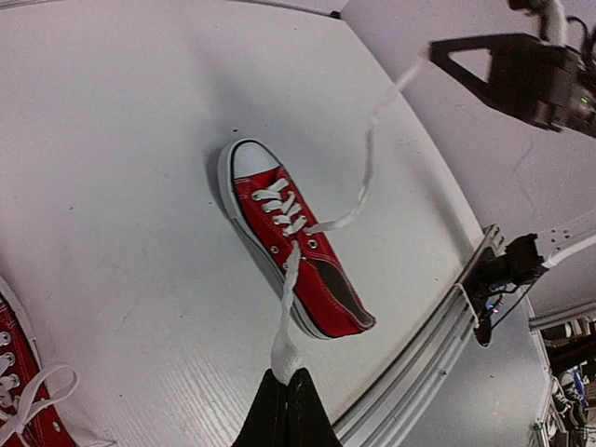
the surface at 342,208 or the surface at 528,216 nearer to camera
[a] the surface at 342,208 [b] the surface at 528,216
a
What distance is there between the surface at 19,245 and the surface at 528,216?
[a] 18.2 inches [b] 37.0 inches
b
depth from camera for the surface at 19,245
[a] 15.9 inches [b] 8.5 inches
b
